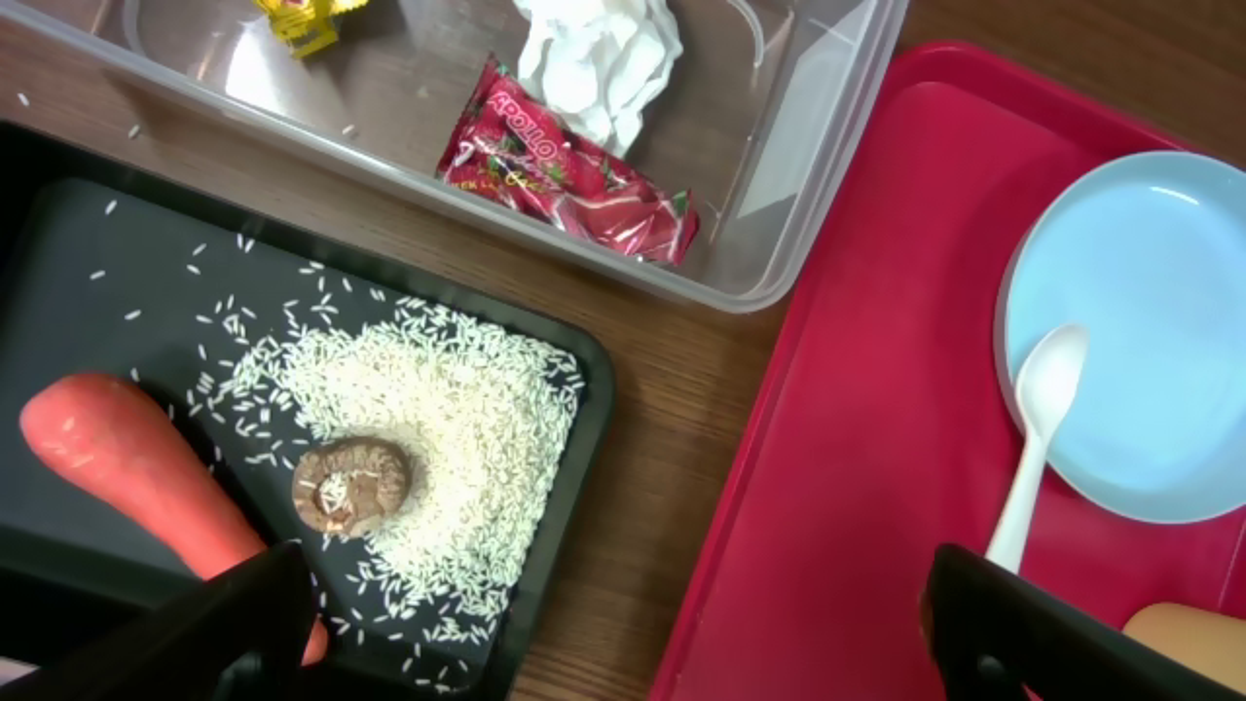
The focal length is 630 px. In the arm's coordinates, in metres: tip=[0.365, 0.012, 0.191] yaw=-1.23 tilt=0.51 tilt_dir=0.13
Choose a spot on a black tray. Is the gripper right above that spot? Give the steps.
Black tray: at (92, 573)
Spot straight below the gripper: (570, 442)
Offset right in the image ≈ -0.201 m
Offset up in the image ≈ -0.056 m
Image right, in the arm's axes = (cos(yaw), sin(yaw)) = (cos(-1.23), sin(-1.23)) = (0.334, -0.942)
Image up, in the arm's axes = (-sin(yaw), cos(yaw)) = (0.942, 0.334)
Move = offset right × image right + offset up × image up = -0.201 × (0.334, -0.942) + (-0.056) × (0.942, 0.334) = (-0.120, 0.171) m
New position = tip + move = (0.365, 0.012) + (-0.120, 0.171) = (0.245, 0.183) m
Distance to move = √((-0.120)² + 0.171²) = 0.209 m
Lined up (within 0.02 m)? 0.209 ≥ 0.02, so no
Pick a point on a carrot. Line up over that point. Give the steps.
Carrot: at (102, 435)
Spot straight below the gripper: (570, 442)
Offset right in the image ≈ -0.184 m
Offset up in the image ≈ 0.005 m
Image right, in the arm's axes = (cos(yaw), sin(yaw)) = (cos(-1.23), sin(-1.23)) = (0.334, -0.942)
Image up, in the arm's axes = (-sin(yaw), cos(yaw)) = (0.942, 0.334)
Move = offset right × image right + offset up × image up = -0.184 × (0.334, -0.942) + 0.005 × (0.942, 0.334) = (-0.057, 0.175) m
New position = tip + move = (0.365, 0.012) + (-0.057, 0.175) = (0.308, 0.187) m
Distance to move = √((-0.057)² + 0.175²) = 0.184 m
Lined up to begin with (within 0.02 m)? 0.184 ≥ 0.02, so no
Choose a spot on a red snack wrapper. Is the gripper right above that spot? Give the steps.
Red snack wrapper: at (516, 158)
Spot straight below the gripper: (570, 442)
Offset right in the image ≈ -0.025 m
Offset up in the image ≈ 0.118 m
Image right, in the arm's axes = (cos(yaw), sin(yaw)) = (cos(-1.23), sin(-1.23)) = (0.334, -0.942)
Image up, in the arm's axes = (-sin(yaw), cos(yaw)) = (0.942, 0.334)
Move = offset right × image right + offset up × image up = -0.025 × (0.334, -0.942) + 0.118 × (0.942, 0.334) = (0.103, 0.063) m
New position = tip + move = (0.365, 0.012) + (0.103, 0.063) = (0.468, 0.075) m
Distance to move = √(0.103² + 0.063²) = 0.121 m
Lined up (within 0.02 m)? 0.121 ≥ 0.02, so no
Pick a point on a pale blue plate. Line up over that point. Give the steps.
Pale blue plate: at (1132, 259)
Spot straight below the gripper: (570, 442)
Offset right in the image ≈ 0.294 m
Offset up in the image ≈ 0.095 m
Image right, in the arm's axes = (cos(yaw), sin(yaw)) = (cos(-1.23), sin(-1.23)) = (0.334, -0.942)
Image up, in the arm's axes = (-sin(yaw), cos(yaw)) = (0.942, 0.334)
Move = offset right × image right + offset up × image up = 0.294 × (0.334, -0.942) + 0.095 × (0.942, 0.334) = (0.188, -0.245) m
New position = tip + move = (0.365, 0.012) + (0.188, -0.245) = (0.553, -0.233) m
Distance to move = √(0.188² + (-0.245)²) = 0.309 m
Lined up to begin with (within 0.02 m)? 0.309 ≥ 0.02, so no
